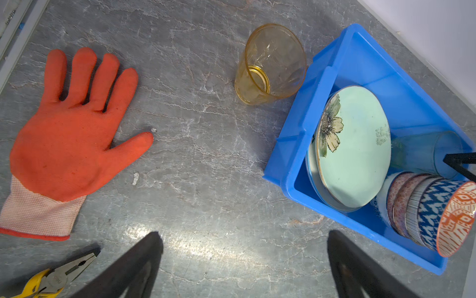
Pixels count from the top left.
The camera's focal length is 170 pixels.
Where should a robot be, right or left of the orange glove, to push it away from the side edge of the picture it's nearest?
left
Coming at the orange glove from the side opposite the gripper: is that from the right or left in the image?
left
